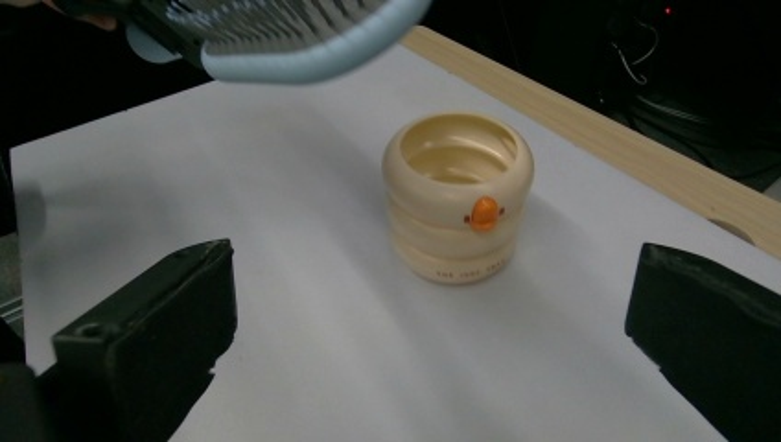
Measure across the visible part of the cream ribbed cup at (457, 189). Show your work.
Actual size ~ 12.7 cm
Edge pixels: (457, 113), (457, 284)
Apparent size = 284 - 113 = 171 px
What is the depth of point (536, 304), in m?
0.29
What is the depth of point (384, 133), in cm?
44.9
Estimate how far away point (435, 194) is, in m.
0.24
